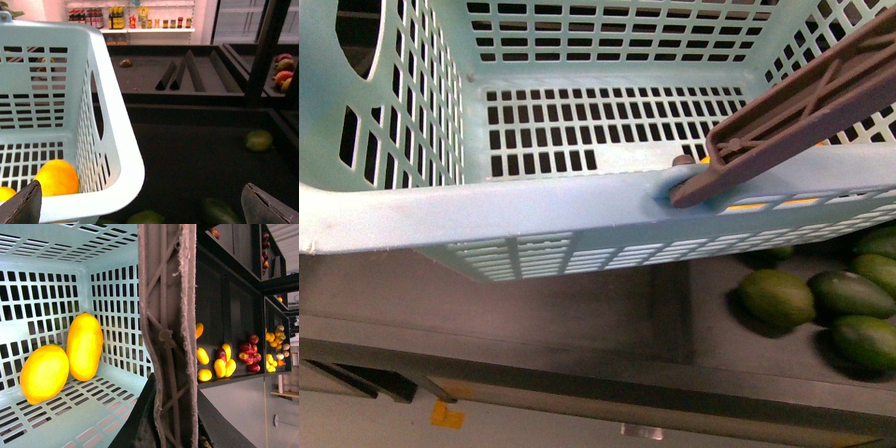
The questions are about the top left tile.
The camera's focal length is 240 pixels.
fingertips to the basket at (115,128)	11 cm
